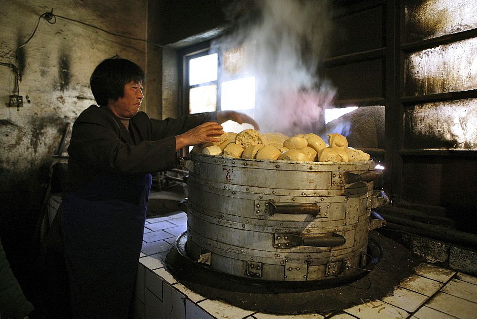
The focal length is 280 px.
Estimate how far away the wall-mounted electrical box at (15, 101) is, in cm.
500.4
